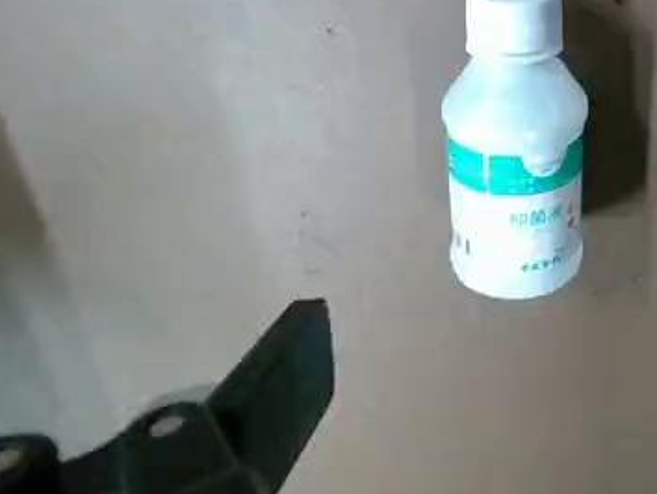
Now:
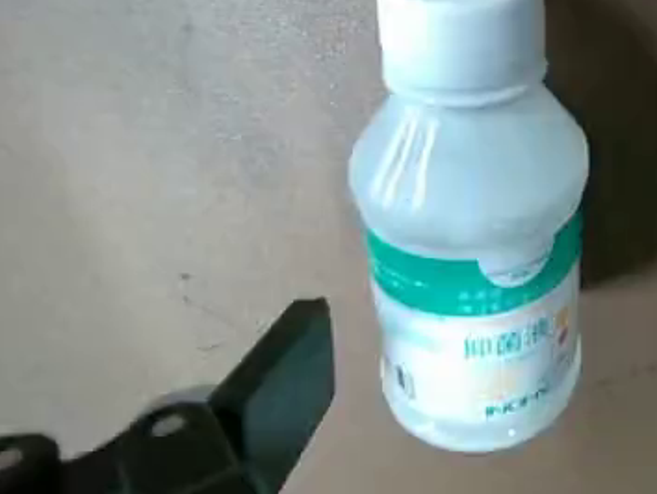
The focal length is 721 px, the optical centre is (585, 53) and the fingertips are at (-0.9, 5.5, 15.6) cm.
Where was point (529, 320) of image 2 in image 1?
[551, 203]
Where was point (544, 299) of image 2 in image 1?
[560, 190]
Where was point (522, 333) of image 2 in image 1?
[546, 211]
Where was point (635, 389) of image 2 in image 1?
[619, 295]
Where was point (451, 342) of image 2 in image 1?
[503, 214]
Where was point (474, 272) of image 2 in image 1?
[519, 165]
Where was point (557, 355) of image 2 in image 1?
[567, 236]
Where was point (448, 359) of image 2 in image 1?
[500, 226]
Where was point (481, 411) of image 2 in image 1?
[519, 267]
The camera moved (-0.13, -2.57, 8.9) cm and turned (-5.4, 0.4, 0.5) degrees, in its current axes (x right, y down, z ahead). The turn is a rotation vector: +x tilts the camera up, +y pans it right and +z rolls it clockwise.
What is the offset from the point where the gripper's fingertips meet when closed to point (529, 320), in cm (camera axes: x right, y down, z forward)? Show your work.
Match in image 1: (551, 203)
Lens distortion: small
Without the rotation = (551, 203) rotated by (5.4, -0.4, -0.5) degrees = (547, 134)
Parallax in y = 134 - 320 = -186 px
Pixels from centre = 134 - 53 = 81 px
Depth = (focal length * move down - pixels from centre * move ahead) / parallax = (721 * (-2.57) - 81 * 8.9) / (-186) = (-1852.97 - 720.9) / (-186) = -2573.87 / (-186) = 13.8 cm
Right of the camera = (x - centre x) * depth / focal length = (529 - 585) * 13.8 / 721 = -1.1 cm
Down from the camera = (y - centre y) * depth / focal length = (320 - 53) * 13.8 / 721 = 5.1 cm
From the fingertips = (right, down, depth) - fingertips = (-1.1, 5.1, 13.8) - (-0.9, 5.5, 15.6) = (-0.2, -0.4, -1.8) cm
Between the fingers? yes
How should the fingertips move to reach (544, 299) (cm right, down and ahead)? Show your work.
Match in image 1: (560, 190)
Lens distortion: small
Without the rotation = (560, 190) rotated by (5.4, -0.4, -0.5) degrees = (556, 121)
Parallax in y = 121 - 299 = -178 px
Pixels from centre = 121 - 53 = 68 px
Depth = (focal length * move down - pixels from centre * move ahead) / parallax = (721 * (-2.57) - 68 * 8.9) / (-178) = (-1852.97 - 605.2) / (-178) = -2458.17 / (-178) = 13.8 cm
Right of the camera = (x - centre x) * depth / focal length = (544 - 585) * 13.8 / 721 = -0.8 cm
Down from the camera = (y - centre y) * depth / focal length = (299 - 53) * 13.8 / 721 = 4.7 cm
From the fingertips = (right, down, depth) - fingertips = (-0.8, 4.7, 13.8) - (-0.9, 5.5, 15.6) = (0.1, -0.8, -1.8) cm
Between the fingers? yes
